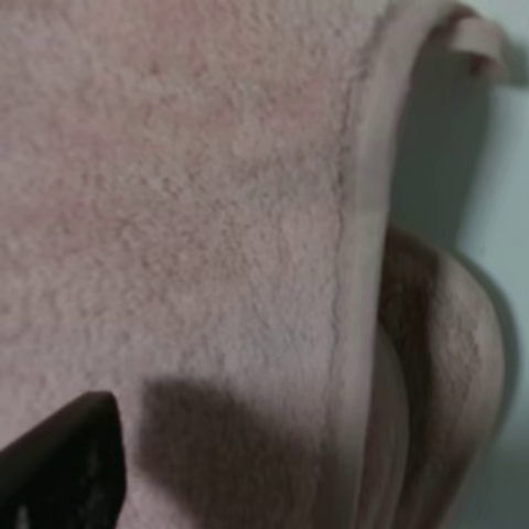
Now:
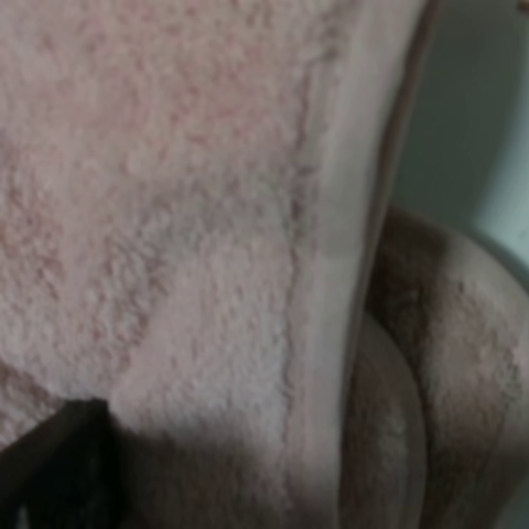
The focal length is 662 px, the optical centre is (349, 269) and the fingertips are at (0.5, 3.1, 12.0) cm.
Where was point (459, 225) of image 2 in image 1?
[438, 242]
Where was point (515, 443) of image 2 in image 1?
[476, 408]
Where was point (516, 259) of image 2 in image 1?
[480, 270]
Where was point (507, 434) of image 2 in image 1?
[470, 401]
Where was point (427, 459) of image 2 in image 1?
[409, 424]
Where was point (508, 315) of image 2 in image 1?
[469, 305]
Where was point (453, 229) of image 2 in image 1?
[432, 241]
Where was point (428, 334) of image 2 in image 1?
[409, 321]
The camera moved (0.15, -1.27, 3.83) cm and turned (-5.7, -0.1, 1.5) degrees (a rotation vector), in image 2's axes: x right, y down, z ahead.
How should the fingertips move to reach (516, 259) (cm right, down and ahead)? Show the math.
In image 1: (480, 270)
Lens distortion: small
Without the rotation = (480, 270) rotated by (5.7, 0.1, -1.5) degrees = (481, 200)
Disparity in y = 200 - 259 = -59 px
Pixels from centre = 200 - 269 = -69 px
Depth = (focal length × move down - pixels from centre × move ahead) / disparity = (662 × (-1.27) - (-69) × 3.83) / (-59) = (-840.74 - (-264.27)) / (-59) = -576.47 / (-59) = 9.8 cm
Right of the camera = (x - centre x) × depth / focal length = (516 - 349) × 9.8 / 662 = 2.5 cm
Down from the camera = (y - centre y) × depth / focal length = (259 - 269) × 9.8 / 662 = -0.1 cm
Offset = (right, down, depth) - fingertips = (2.5, -0.1, 9.8) - (0.5, 3.1, 12.0) = (2.0, -3.2, -2.2) cm
Between the fingers? no
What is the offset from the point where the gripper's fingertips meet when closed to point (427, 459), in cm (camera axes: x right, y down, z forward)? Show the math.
In image 1: (409, 424)
Lens distortion: small
Without the rotation = (409, 424) rotated by (5.7, 0.1, -1.5) degrees = (412, 354)
Disparity in y = 354 - 459 = -105 px
Pixels from centre = 354 - 269 = 85 px
Depth = (focal length × move down - pixels from centre × move ahead) / disparity = (662 × (-1.27) - 85 × 3.83) / (-105) = (-840.74 - 325.55) / (-105) = -1166.29 / (-105) = 11.1 cm
Right of the camera = (x - centre x) × depth / focal length = (427 - 349) × 11.1 / 662 = 1.3 cm
Down from the camera = (y - centre y) × depth / focal length = (459 - 269) × 11.1 / 662 = 3.2 cm
Offset = (right, down, depth) - fingertips = (1.3, 3.2, 11.1) - (0.5, 3.1, 12.0) = (0.8, 0.1, -0.9) cm
Between the fingers? yes
